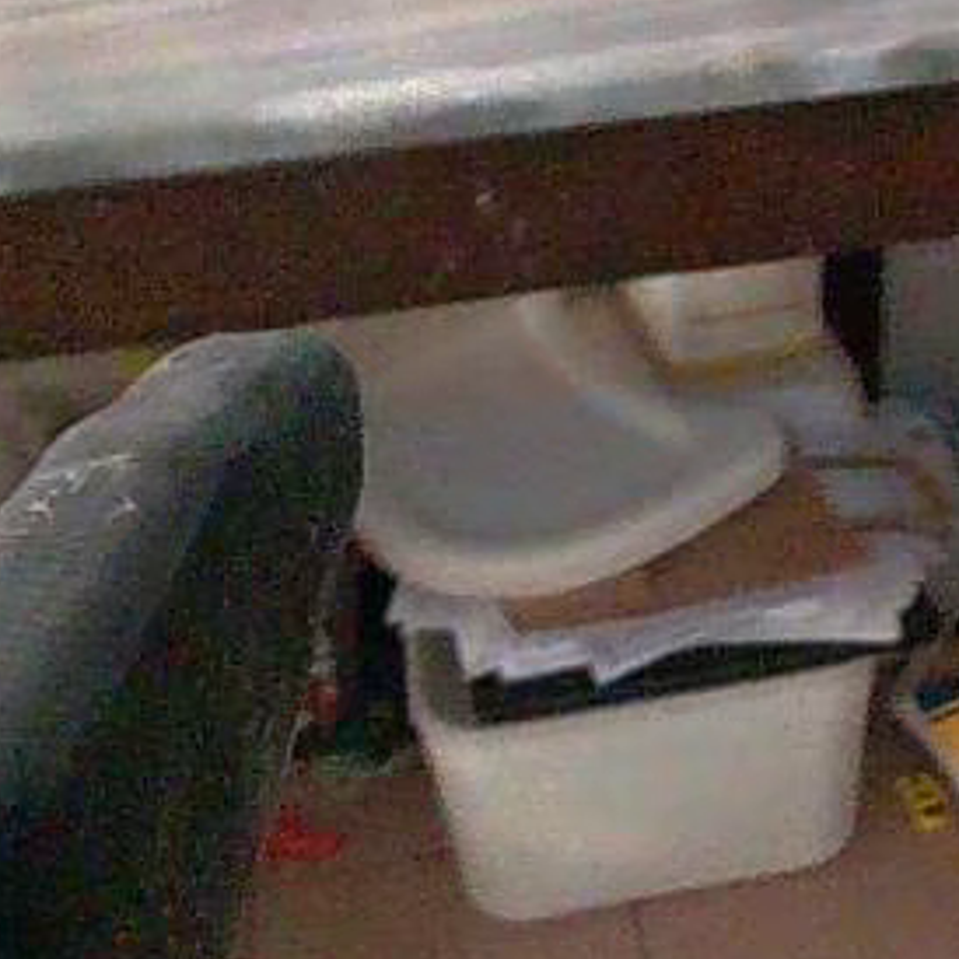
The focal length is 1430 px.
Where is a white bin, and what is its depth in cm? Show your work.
Pixel: (614, 803)
Edges: (435, 774), (854, 798)
Size in pixels = sqrt((854 - 435)^2 + (798 - 774)^2) = 420 px
True size: about 29.1 cm
Depth = focal length * true size / size in pixels = 1430 * 29.1 / 420 = 99.1 cm
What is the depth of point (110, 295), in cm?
48.9
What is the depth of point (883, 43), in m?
0.50
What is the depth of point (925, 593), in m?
0.95
